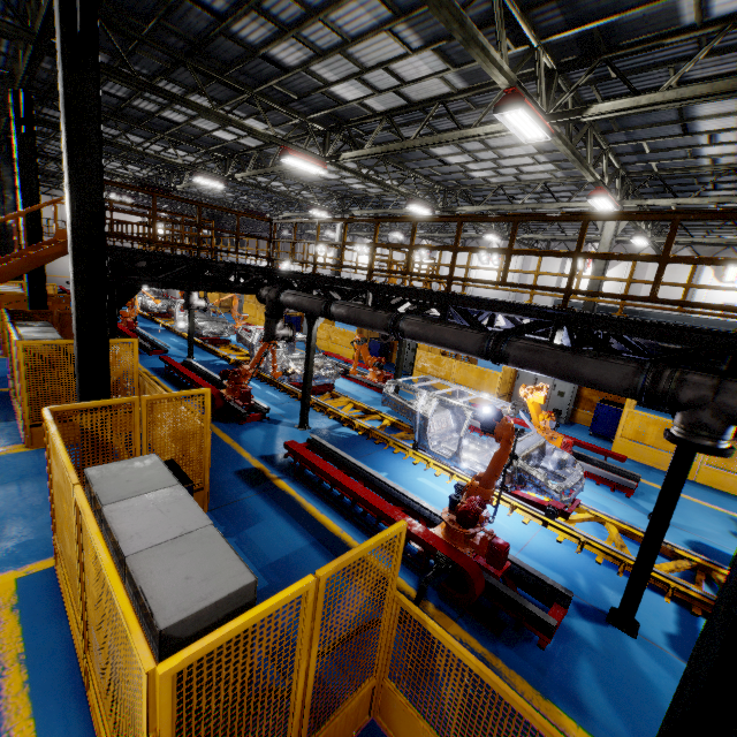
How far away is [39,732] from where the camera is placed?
326cm

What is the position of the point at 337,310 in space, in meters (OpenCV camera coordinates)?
(-0.66, -1.26, 7.98)

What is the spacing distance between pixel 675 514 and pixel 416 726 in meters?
8.29

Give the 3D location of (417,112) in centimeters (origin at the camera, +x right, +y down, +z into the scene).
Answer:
(144, -756, 1087)

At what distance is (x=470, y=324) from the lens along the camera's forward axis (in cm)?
647

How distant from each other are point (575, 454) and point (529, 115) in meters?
8.41

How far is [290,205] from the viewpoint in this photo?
95.3 ft

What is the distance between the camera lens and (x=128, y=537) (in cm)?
270

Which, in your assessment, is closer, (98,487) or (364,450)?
(98,487)

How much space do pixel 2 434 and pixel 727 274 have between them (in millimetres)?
33281

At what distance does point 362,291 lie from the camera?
821 cm

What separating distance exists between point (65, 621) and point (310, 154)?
13268 millimetres

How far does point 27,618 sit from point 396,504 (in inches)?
210

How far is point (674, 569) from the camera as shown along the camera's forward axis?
6309 millimetres

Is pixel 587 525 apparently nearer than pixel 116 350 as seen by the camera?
Yes

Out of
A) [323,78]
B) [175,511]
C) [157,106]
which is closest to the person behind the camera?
[175,511]

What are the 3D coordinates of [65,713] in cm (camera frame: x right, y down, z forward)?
(-282, 320, 342)

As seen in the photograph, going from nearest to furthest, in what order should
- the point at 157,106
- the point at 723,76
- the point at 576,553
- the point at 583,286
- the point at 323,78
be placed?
the point at 576,553
the point at 723,76
the point at 323,78
the point at 157,106
the point at 583,286

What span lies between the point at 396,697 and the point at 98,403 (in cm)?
480

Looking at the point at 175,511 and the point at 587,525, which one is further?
the point at 587,525

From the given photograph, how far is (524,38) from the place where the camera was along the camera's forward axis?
6953mm

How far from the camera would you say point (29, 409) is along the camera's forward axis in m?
7.37

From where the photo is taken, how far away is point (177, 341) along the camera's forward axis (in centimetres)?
1845
